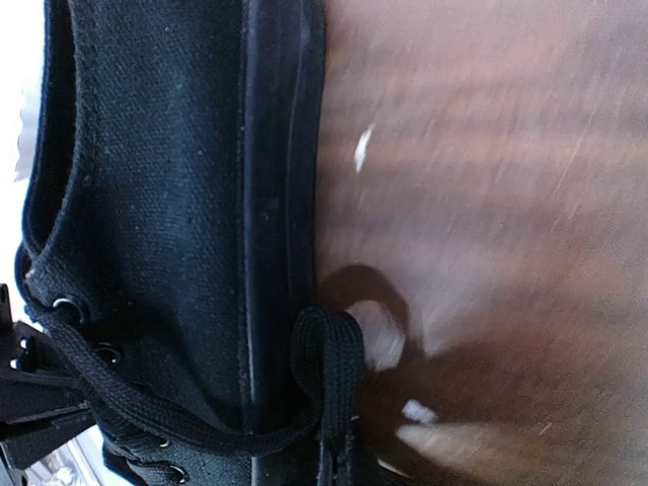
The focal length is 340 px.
The point at (52,308) is how far from the camera?
Around 8 cm.

Compute the depth of the point at (318,467) in camera coordinates.
Roughly 6 cm.

Depth estimate for the point at (220,27), please.
Roughly 7 cm.

What distance separates the point at (477,143) from the camera?
About 7 cm.

